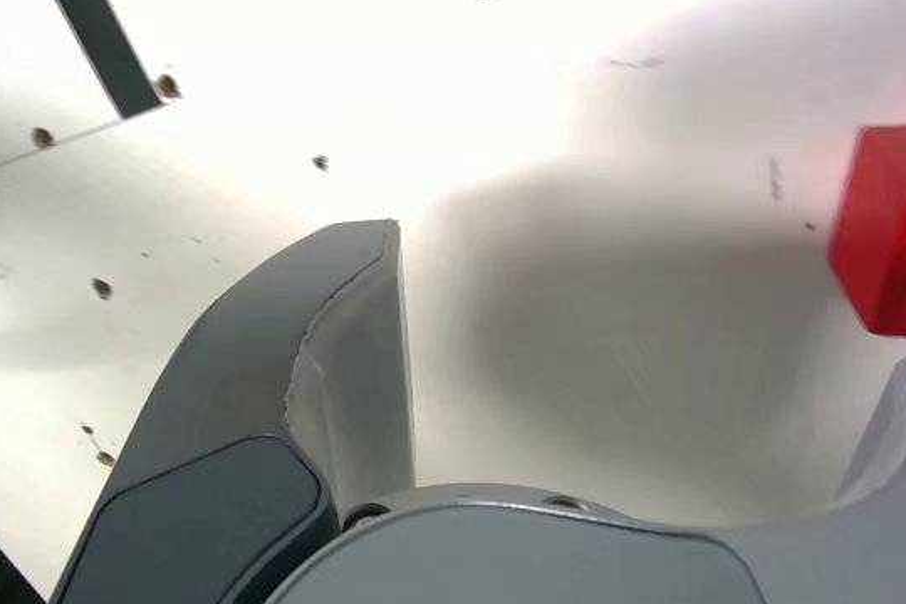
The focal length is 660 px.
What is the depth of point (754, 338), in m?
0.207
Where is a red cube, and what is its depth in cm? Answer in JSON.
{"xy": [891, 229], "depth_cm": 14.9}
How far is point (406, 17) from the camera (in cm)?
18.8
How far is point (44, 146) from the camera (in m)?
0.251
